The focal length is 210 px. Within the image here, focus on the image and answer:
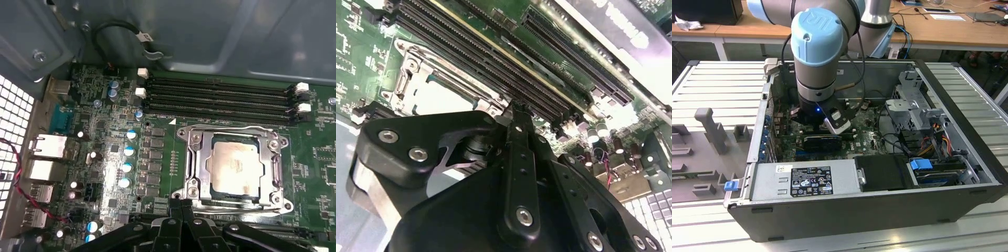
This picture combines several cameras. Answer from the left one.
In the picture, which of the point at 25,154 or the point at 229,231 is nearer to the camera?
the point at 229,231

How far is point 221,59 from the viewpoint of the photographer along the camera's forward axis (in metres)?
0.190

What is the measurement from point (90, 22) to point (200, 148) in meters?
0.133

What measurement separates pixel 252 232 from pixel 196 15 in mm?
139

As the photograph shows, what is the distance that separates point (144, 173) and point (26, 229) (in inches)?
3.84

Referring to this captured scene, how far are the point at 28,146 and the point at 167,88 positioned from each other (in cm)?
12.5

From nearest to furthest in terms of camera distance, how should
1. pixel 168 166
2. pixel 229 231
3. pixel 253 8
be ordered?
pixel 229 231 < pixel 253 8 < pixel 168 166

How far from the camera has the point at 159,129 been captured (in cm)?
18.6

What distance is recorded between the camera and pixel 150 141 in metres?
0.187

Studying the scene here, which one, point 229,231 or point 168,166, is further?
point 168,166

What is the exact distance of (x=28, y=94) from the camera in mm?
151

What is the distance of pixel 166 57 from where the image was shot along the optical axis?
19.6cm

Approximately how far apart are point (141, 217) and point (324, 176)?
16.4 cm

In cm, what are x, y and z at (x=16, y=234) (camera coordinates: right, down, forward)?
(-10.8, 7.6, 14.8)

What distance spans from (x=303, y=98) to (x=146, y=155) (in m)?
0.148

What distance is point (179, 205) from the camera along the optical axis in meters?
0.140

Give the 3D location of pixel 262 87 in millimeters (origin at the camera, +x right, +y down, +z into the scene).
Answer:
(93, -39, 202)

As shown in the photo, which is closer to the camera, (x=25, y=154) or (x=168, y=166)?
(x=25, y=154)

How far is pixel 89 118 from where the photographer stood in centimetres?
19.3

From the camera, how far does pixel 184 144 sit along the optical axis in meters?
0.188

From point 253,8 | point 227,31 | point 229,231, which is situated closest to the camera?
point 229,231

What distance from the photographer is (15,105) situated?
5.44 inches

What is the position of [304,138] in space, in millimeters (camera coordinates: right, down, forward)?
(128, 10, 192)
